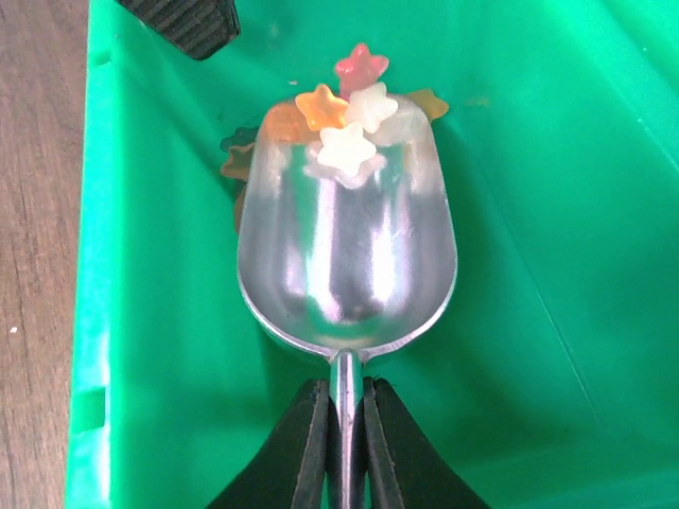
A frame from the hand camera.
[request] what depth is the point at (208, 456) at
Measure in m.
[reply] ~0.089 meters.
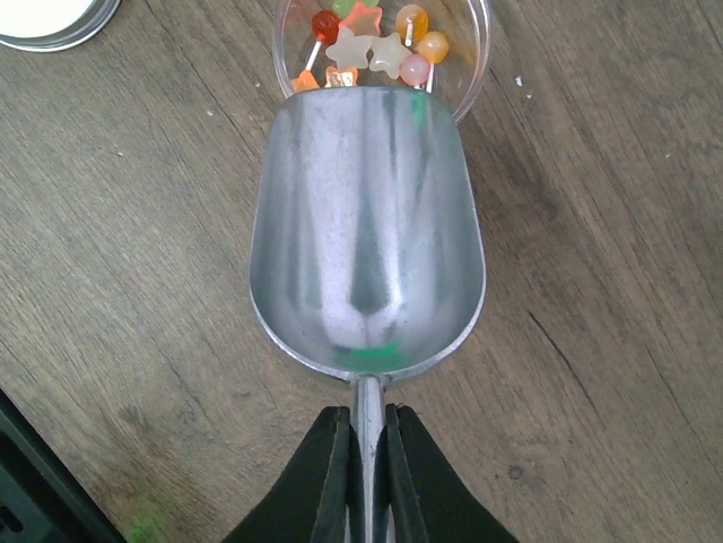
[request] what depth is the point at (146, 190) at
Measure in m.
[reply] ~0.221 meters.
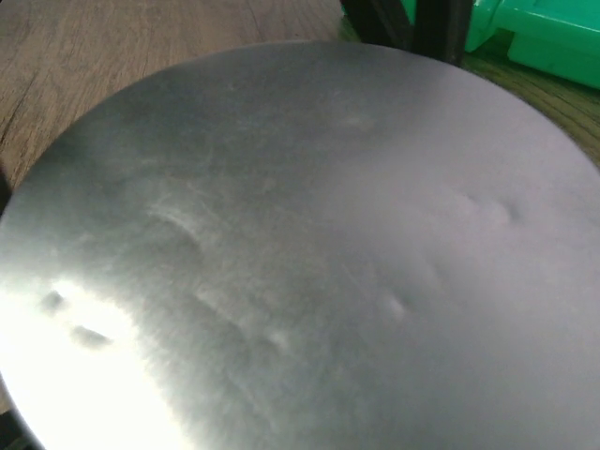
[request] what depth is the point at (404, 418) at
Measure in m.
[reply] ~0.043 meters.
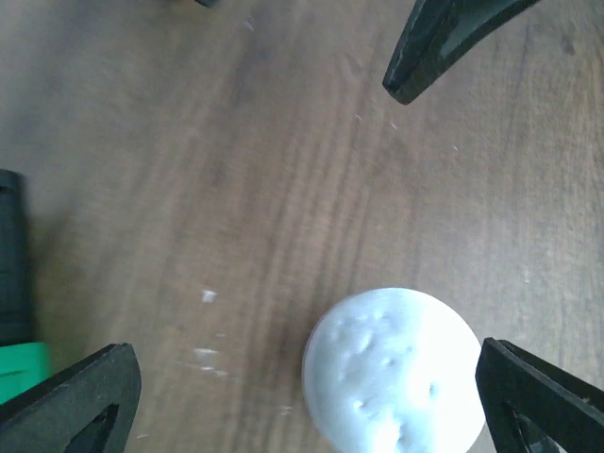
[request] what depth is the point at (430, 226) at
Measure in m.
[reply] ~0.259 meters.
